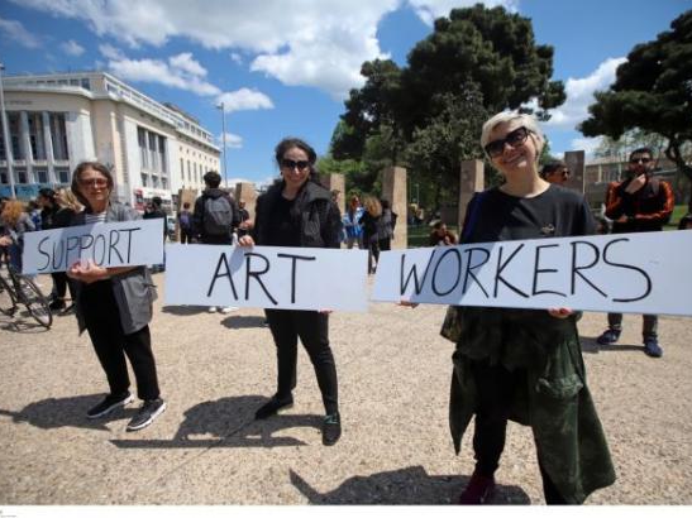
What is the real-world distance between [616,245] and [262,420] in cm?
265

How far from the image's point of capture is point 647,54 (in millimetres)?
18735

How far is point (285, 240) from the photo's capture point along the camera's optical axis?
99.6 inches

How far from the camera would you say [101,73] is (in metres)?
65.4

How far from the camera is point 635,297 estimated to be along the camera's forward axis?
1448 millimetres

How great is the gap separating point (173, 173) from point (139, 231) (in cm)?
8717

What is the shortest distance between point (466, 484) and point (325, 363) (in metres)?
1.12

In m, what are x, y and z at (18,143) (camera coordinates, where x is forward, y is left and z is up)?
(60.44, 51.43, 18.19)

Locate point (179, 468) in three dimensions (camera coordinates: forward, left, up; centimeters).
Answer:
(242, 106, -133)

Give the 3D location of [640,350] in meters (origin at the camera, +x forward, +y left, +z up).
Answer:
(4.08, -3.26, -1.01)

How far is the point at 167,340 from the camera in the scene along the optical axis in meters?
4.94

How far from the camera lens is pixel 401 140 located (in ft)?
80.0

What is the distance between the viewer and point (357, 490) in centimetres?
217

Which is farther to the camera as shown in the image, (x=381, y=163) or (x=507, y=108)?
(x=381, y=163)

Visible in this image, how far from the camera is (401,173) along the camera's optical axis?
1169 cm

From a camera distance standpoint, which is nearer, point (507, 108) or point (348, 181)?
point (507, 108)

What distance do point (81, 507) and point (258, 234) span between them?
1.74 m

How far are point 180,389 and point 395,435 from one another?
6.79ft

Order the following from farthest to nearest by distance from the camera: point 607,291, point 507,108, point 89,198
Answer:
1. point 507,108
2. point 89,198
3. point 607,291

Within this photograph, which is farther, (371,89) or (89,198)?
(371,89)

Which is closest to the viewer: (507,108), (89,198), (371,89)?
(89,198)

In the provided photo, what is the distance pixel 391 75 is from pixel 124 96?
60113 millimetres

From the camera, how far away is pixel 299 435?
9.01ft
